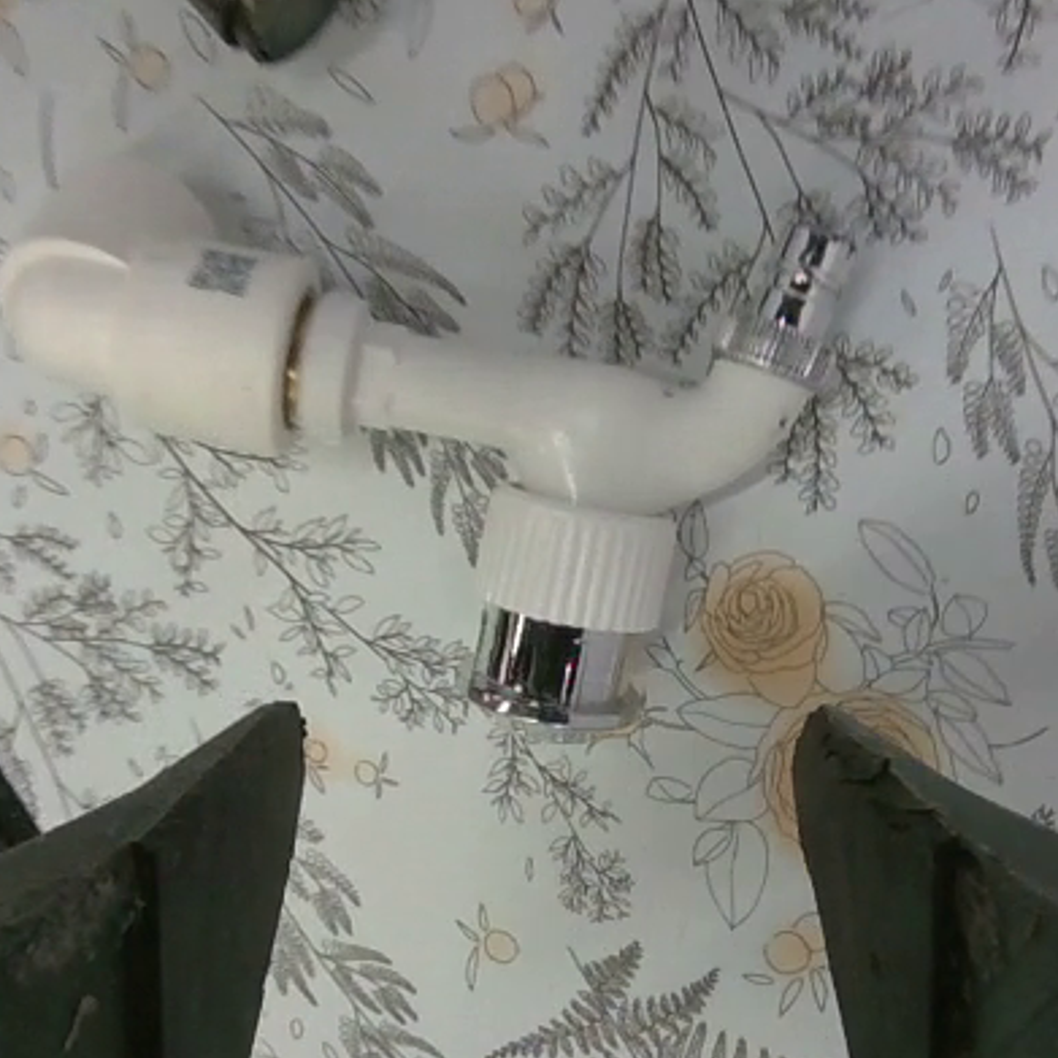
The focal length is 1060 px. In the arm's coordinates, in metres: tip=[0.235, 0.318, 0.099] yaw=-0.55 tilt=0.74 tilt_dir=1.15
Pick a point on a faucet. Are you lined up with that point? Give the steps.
Faucet: pixel (225, 347)
Spot straight below the gripper: (580, 659)
Error right in the picture ≈ -0.059 m
Error up in the picture ≈ 0.058 m
Picture right, in the arm's axes = (cos(yaw), sin(yaw)) = (cos(-0.55), sin(-0.55)) = (0.853, -0.523)
Picture up, in the arm's axes = (-sin(yaw), cos(yaw)) = (0.523, 0.853)
Move = error right × picture right + error up × picture up = -0.059 × (0.853, -0.523) + 0.058 × (0.523, 0.853) = (-0.020, 0.080) m
Goal = tip + move = (0.235, 0.318) + (-0.020, 0.080) = (0.215, 0.398) m
Length of the move = √((-0.020)² + 0.080²) = 0.082 m
Lined up (within 0.02 m)? 0.082 ≥ 0.02, so no
